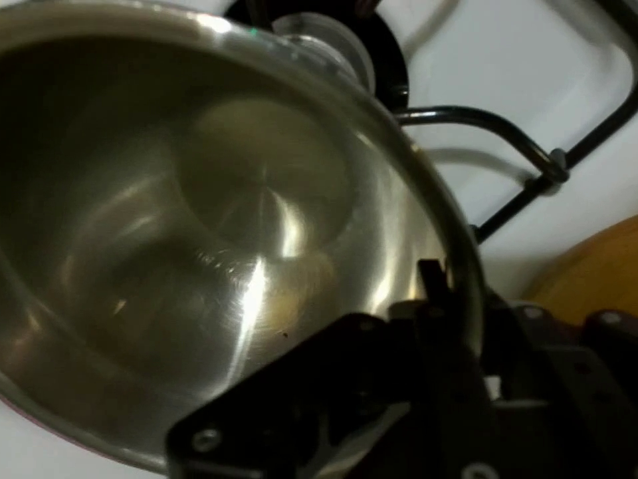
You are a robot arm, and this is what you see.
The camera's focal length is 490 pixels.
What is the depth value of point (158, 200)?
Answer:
8.4 inches
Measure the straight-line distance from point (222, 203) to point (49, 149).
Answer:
2.6 inches
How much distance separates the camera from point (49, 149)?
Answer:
7.2 inches
